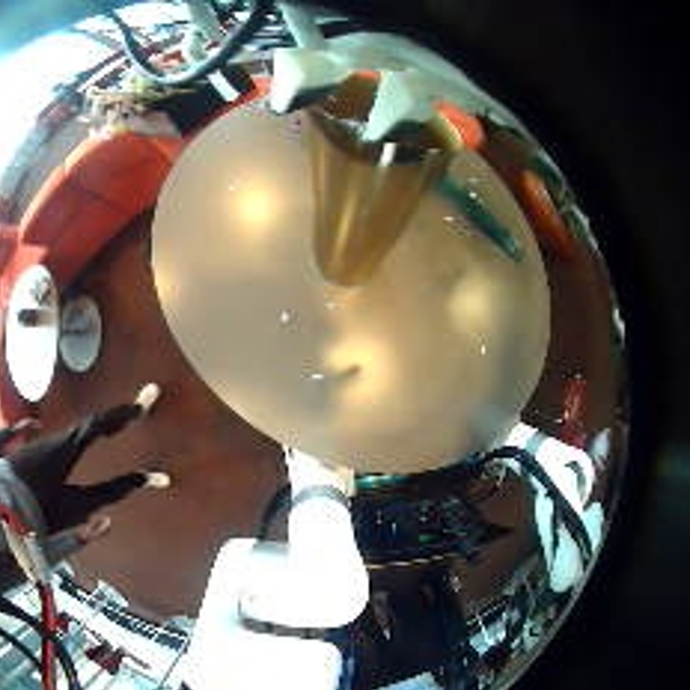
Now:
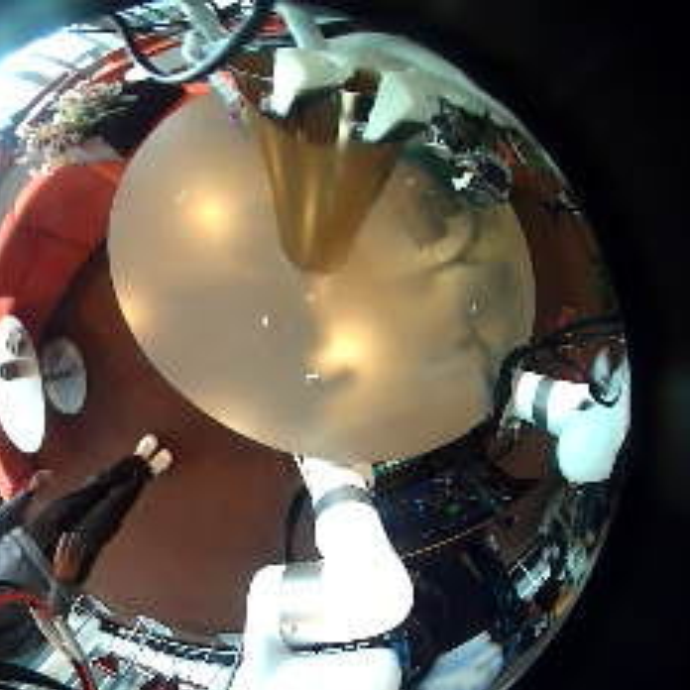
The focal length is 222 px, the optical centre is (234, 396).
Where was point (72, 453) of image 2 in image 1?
[73, 410]
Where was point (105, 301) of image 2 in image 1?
[133, 271]
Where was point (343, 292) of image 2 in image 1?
[362, 308]
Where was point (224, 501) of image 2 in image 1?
[209, 486]
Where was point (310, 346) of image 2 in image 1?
[323, 349]
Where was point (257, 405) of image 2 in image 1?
[261, 394]
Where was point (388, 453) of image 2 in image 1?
[373, 466]
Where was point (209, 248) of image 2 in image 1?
[249, 240]
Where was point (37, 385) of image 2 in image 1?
[52, 336]
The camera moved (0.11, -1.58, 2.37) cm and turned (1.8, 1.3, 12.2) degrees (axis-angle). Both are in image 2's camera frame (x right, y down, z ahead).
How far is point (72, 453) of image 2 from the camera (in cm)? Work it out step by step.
In image 1: (73, 410)
Lens distortion: too large to triangulate
Depth ≈ 167.9 cm
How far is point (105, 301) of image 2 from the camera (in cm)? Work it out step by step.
In image 1: (133, 271)
Lens distortion: too large to triangulate
Depth ≈ 131.3 cm
